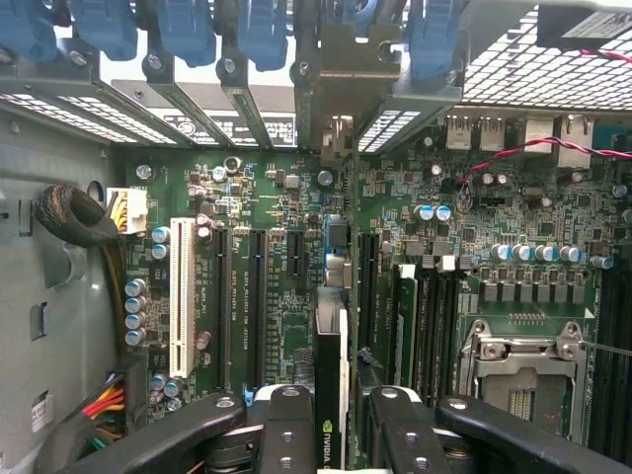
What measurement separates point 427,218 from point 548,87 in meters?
0.08

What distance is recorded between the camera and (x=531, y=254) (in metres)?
0.22

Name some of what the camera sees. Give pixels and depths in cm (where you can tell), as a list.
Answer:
- gpu (332, 355)
- motherboard (277, 296): 22.1 cm

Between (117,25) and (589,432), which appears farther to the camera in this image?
(589,432)

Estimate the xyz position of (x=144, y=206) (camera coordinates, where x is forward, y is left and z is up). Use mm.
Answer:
(211, 93, 19)

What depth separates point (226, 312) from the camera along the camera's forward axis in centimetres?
21.9

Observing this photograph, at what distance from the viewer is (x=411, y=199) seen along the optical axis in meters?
0.22

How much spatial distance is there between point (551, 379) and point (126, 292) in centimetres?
24.9

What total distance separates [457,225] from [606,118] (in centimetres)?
8.8

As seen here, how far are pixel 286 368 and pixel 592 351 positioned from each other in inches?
7.13

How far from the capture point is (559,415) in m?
0.23

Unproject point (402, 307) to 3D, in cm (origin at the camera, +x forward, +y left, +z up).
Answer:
(20.8, -4.7, -3.5)

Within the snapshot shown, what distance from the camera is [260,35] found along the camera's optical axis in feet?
0.30

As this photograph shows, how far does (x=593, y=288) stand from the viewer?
22.6 centimetres

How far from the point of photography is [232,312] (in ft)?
0.72

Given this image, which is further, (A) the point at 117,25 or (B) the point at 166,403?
(B) the point at 166,403

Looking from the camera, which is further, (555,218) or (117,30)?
(555,218)

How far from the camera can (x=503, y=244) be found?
0.22 meters
